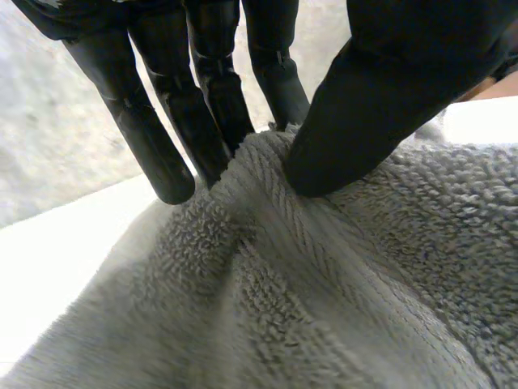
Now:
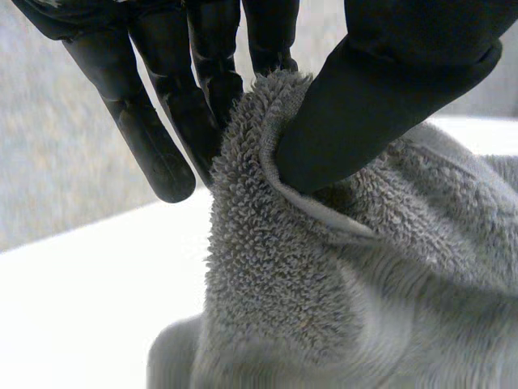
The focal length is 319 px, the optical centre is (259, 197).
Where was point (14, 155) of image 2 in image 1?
out of view
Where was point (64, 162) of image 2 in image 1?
out of view
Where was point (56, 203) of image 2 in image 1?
out of view
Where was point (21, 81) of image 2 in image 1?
out of view
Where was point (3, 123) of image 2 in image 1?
out of view
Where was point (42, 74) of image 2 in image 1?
out of view
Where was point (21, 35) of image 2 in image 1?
out of view
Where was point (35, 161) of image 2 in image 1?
out of view
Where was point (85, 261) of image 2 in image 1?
out of view
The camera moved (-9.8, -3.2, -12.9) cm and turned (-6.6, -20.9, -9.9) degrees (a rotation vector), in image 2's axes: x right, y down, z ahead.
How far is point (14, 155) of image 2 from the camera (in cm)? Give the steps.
In image 1: out of view, so can't triangulate
Depth ≈ 56.6 cm
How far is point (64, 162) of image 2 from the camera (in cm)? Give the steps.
In image 1: out of view, so can't triangulate
Depth ≈ 59.9 cm
